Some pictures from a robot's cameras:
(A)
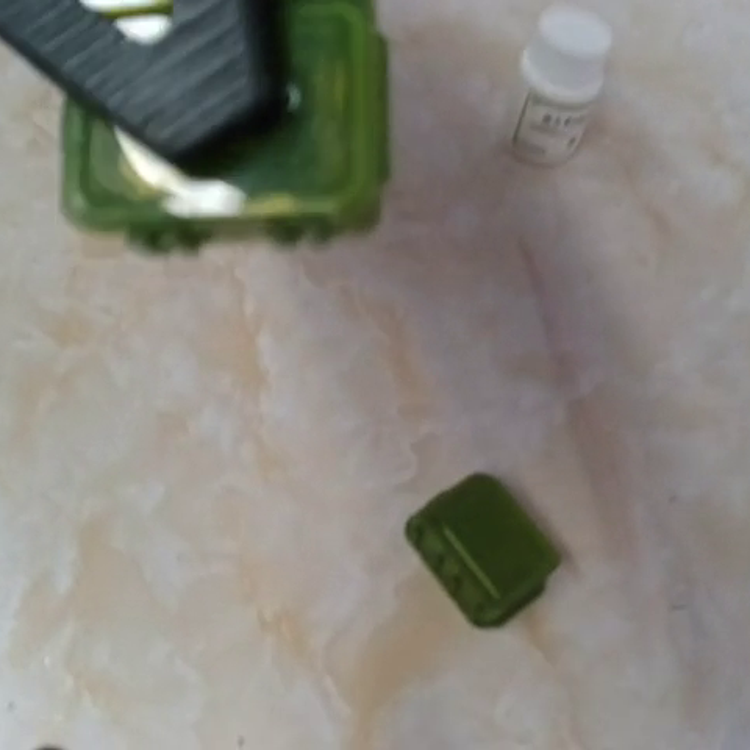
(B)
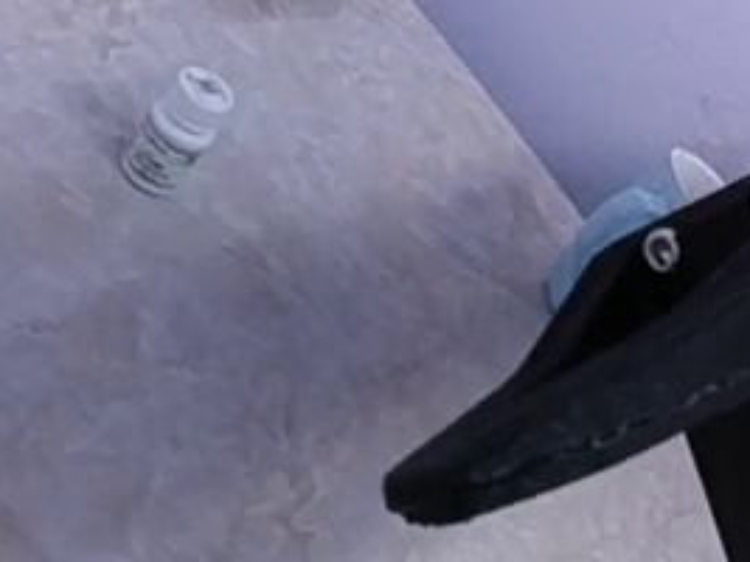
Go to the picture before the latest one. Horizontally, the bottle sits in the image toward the right.
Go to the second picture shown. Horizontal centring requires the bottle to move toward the right.
